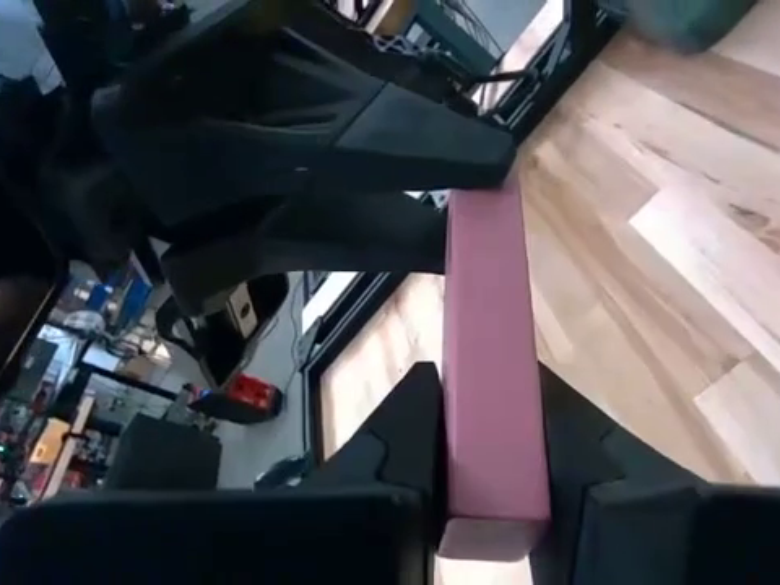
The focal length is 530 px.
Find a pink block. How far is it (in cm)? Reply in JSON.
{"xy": [491, 374], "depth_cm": 8.3}
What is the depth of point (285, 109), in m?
0.117
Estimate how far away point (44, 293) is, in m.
0.133
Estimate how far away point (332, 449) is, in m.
0.596
